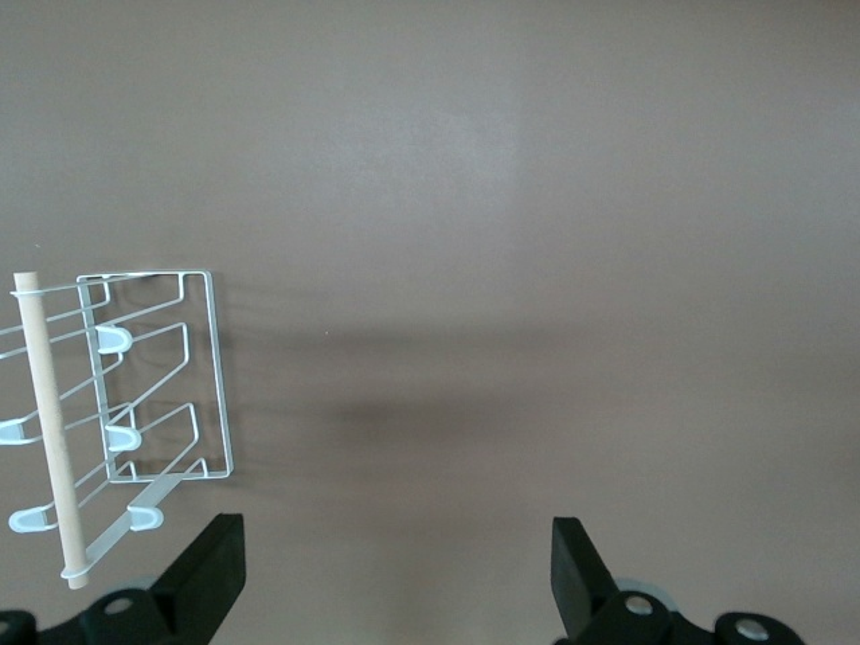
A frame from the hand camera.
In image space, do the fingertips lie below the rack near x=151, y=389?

Yes.

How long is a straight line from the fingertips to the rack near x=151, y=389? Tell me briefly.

The straight-line distance between the gripper tips and the rack near x=151, y=389 is 436mm.

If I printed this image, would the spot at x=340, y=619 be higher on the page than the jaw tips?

No.

